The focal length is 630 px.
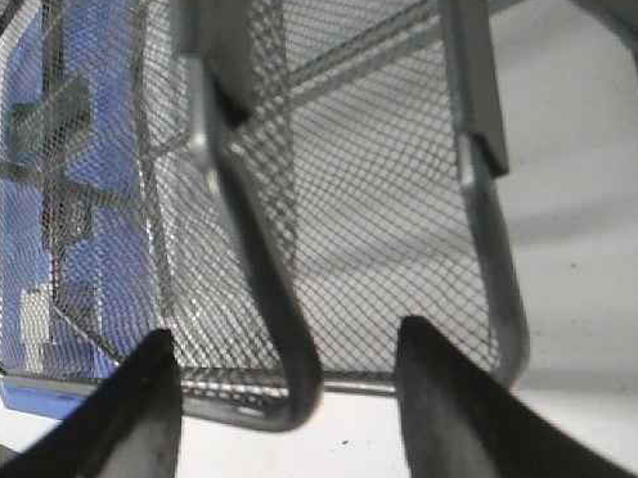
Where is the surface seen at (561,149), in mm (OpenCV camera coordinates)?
(70, -26, 188)

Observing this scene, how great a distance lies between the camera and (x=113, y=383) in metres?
0.092

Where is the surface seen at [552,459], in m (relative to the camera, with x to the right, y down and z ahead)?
(0.025, 0.024, 0.073)

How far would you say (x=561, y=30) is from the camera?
0.617 feet

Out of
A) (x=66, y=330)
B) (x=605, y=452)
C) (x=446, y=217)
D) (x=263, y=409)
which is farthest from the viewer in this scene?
(x=66, y=330)

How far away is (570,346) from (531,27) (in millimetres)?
95

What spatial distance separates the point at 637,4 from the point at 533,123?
5.2 cm

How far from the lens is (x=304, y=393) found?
0.332ft

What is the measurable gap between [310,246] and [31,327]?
128 mm

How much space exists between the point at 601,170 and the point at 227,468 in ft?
0.755

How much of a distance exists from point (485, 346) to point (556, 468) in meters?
0.135

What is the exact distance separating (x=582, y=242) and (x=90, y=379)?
6.46 inches

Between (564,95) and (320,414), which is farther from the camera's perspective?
(320,414)

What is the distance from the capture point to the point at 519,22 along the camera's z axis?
7.81 inches

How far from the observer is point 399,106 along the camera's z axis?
22.9 centimetres

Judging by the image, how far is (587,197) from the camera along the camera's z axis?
182 millimetres

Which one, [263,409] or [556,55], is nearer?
[263,409]

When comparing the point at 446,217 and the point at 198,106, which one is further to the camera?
the point at 446,217

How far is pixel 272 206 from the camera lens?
9.7cm

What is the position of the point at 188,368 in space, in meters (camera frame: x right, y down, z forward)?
(-0.031, 0.031, 0.152)

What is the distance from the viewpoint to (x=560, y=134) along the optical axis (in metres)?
0.188

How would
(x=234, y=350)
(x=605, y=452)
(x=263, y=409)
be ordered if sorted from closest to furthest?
(x=263, y=409)
(x=234, y=350)
(x=605, y=452)

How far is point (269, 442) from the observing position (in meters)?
0.293
